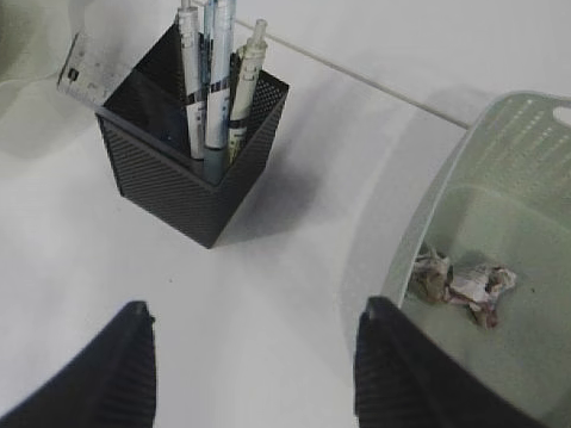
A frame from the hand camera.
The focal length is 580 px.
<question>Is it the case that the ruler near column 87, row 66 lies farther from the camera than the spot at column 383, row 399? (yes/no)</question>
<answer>Yes.</answer>
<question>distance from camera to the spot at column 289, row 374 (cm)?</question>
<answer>35.8 cm.</answer>
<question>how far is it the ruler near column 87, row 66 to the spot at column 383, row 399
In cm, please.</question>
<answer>22.0 cm.</answer>
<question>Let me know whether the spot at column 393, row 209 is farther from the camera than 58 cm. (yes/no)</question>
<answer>No.</answer>
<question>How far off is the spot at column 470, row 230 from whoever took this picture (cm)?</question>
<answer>40.2 cm.</answer>
